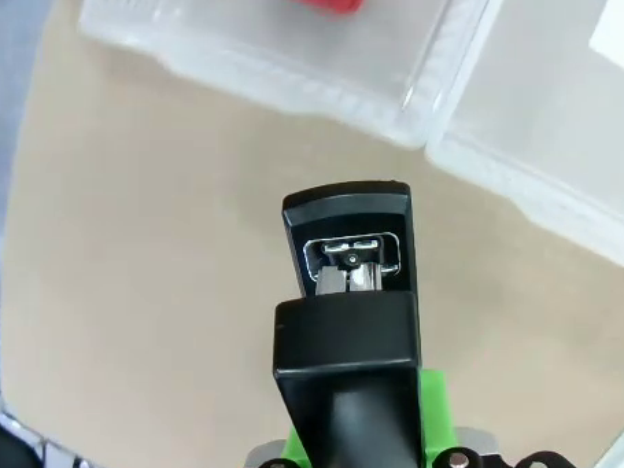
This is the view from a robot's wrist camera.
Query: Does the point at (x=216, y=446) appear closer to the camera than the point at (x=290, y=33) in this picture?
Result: no
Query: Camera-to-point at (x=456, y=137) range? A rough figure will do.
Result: 32 cm
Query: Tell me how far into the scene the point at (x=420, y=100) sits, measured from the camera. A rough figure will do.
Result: 29 cm
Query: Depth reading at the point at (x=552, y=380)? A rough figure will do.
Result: 38 cm
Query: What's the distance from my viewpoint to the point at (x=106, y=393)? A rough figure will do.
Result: 43 cm
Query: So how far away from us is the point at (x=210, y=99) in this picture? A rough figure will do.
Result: 34 cm
